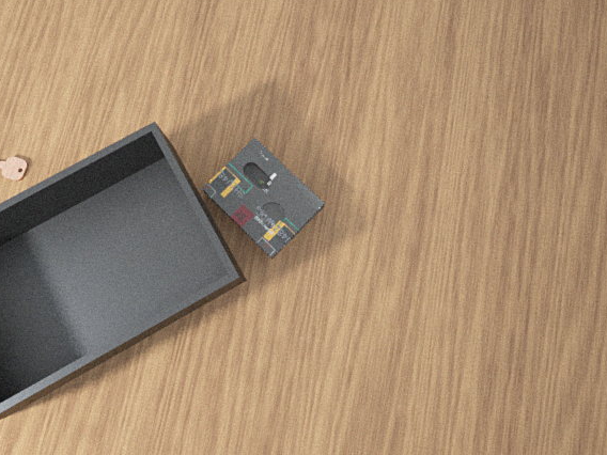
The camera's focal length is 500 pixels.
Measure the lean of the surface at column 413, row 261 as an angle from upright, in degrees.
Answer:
approximately 90 deg
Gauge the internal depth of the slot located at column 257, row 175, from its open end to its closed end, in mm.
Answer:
approximately 10 mm
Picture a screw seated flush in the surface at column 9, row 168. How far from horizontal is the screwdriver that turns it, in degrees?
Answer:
approximately 89 deg
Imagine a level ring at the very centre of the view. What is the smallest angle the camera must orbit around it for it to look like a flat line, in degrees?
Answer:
approximately 82 deg
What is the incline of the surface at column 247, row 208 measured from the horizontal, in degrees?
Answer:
approximately 0 deg
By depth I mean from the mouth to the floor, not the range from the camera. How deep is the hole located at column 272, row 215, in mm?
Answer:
approximately 3 mm
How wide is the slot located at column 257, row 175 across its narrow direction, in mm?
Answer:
approximately 12 mm
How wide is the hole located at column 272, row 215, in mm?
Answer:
approximately 20 mm
